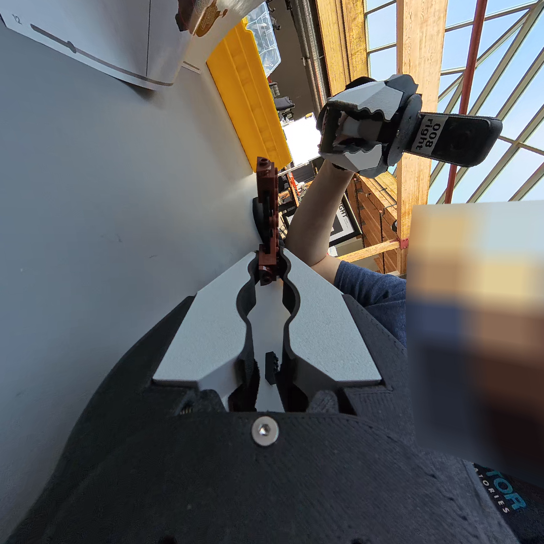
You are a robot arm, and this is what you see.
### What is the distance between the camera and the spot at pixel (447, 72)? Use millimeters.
4758mm

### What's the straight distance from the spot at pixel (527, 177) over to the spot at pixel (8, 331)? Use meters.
6.776m

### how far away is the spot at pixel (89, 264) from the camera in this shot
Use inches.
4.0in

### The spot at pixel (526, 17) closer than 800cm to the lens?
yes

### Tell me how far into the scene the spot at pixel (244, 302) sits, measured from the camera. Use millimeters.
98mm

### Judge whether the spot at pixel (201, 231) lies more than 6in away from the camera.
yes

